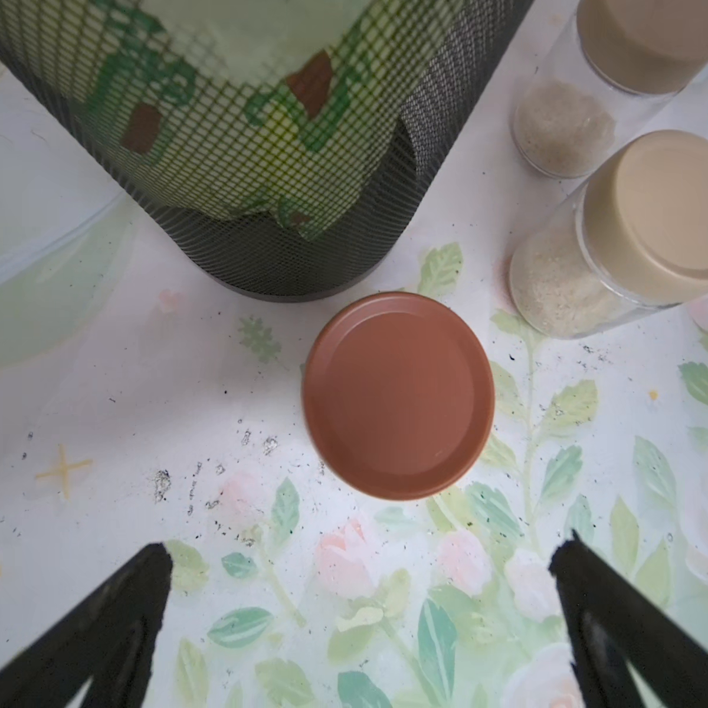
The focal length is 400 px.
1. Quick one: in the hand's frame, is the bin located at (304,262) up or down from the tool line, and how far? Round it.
3 centimeters up
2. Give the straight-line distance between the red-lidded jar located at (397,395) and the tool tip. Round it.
7 centimeters
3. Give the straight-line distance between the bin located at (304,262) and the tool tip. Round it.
16 centimeters
